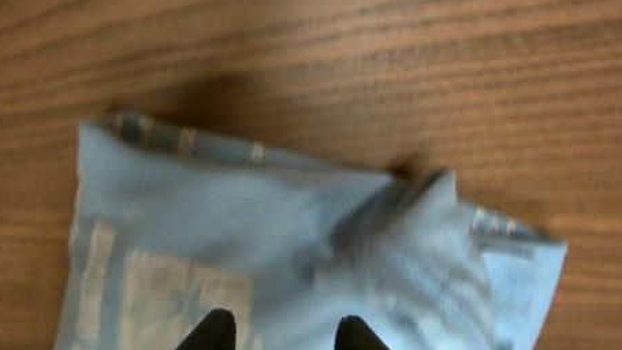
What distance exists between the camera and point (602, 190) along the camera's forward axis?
0.762ft

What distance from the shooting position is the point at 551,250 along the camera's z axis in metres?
0.22

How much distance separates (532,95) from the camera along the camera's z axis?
0.22 metres

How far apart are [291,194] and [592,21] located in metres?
0.16

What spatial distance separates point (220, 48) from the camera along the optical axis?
0.654 ft

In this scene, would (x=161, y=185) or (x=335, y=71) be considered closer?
(x=161, y=185)

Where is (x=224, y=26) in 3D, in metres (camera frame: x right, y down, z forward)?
(-0.039, -0.067, 0.197)

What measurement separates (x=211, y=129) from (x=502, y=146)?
0.465 feet

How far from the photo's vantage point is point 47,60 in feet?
0.64

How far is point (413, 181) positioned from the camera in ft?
0.73

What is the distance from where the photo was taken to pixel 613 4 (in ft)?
0.69

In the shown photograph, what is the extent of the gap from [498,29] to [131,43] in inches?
6.58

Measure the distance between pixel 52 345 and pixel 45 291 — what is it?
0.03m

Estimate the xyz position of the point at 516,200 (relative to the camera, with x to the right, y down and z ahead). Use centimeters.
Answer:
(10.3, 1.3, 23.0)

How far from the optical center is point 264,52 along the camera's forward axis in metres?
0.20

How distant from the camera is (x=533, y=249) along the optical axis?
21.7cm

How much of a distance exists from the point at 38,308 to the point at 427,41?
0.23m

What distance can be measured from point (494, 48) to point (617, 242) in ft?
0.41

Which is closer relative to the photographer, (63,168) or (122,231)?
(122,231)

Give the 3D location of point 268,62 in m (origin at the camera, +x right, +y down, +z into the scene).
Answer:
(-0.020, -0.052, 0.203)
